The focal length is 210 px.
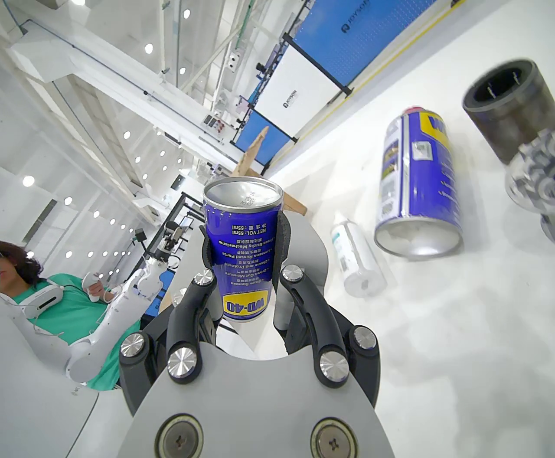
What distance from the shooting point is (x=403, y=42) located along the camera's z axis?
75.56 inches

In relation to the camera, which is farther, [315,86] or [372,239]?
[315,86]

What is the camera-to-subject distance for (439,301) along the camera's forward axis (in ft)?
0.53

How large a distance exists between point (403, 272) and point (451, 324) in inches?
2.45

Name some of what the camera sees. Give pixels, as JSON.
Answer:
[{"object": "small blue metal can", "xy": [242, 255]}]

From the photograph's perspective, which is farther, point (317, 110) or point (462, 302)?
point (317, 110)

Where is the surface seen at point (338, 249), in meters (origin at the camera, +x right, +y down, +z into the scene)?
(0.090, 0.030, 0.247)

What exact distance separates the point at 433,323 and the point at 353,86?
128.05 inches

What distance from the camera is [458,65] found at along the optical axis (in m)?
0.26

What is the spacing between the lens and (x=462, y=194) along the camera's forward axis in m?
0.18

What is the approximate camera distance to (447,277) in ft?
0.54

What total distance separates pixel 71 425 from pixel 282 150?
4670 mm

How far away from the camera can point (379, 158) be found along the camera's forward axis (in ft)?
1.08

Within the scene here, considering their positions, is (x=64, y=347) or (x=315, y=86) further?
(x=315, y=86)

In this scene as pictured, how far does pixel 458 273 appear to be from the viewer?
15.8 cm

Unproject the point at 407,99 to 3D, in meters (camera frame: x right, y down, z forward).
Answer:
(0.252, -0.216, 0.337)

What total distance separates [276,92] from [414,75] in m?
3.42

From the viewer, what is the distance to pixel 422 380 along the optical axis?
0.14m
